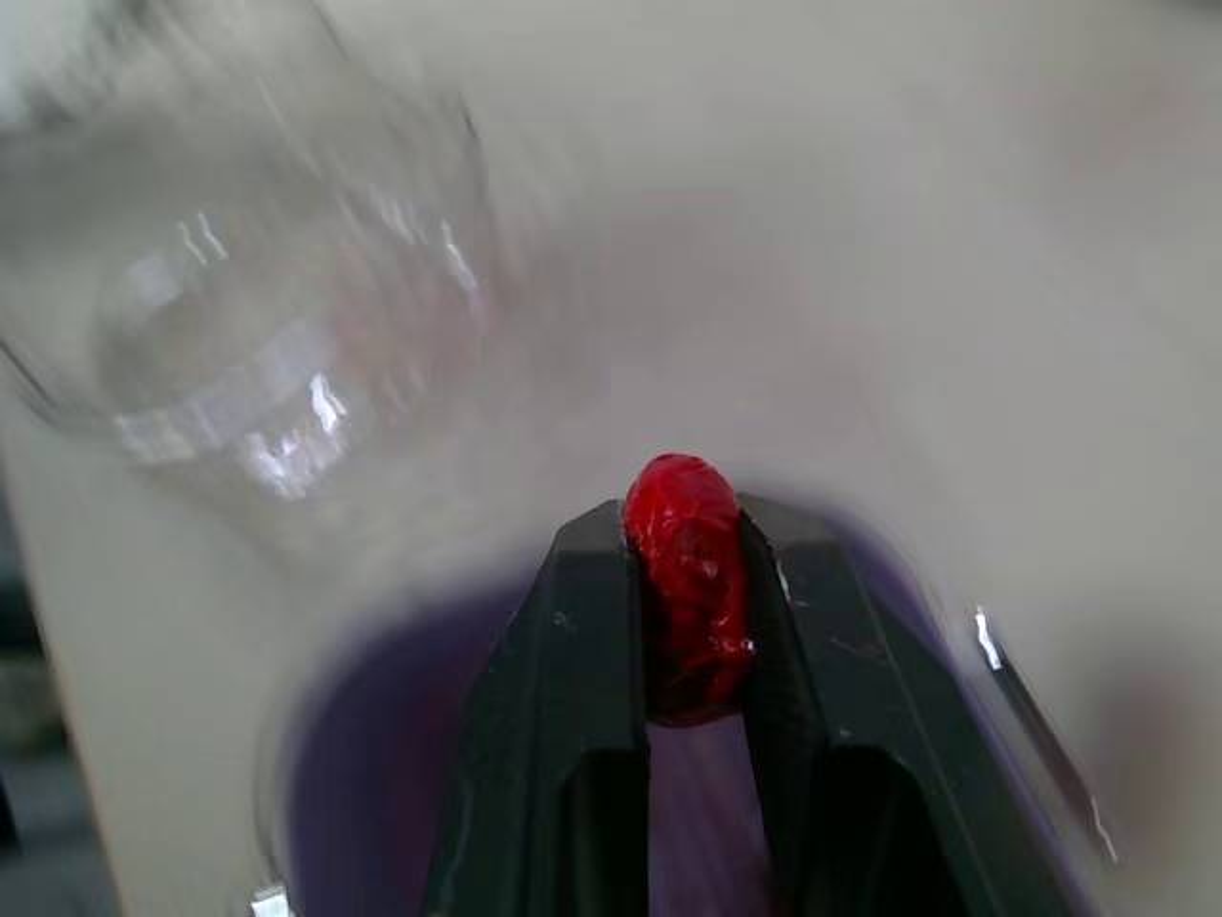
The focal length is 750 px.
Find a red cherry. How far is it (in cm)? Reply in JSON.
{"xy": [690, 572], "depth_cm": 7.5}
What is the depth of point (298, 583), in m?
0.251
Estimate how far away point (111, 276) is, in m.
0.311
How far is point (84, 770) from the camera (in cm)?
23.3
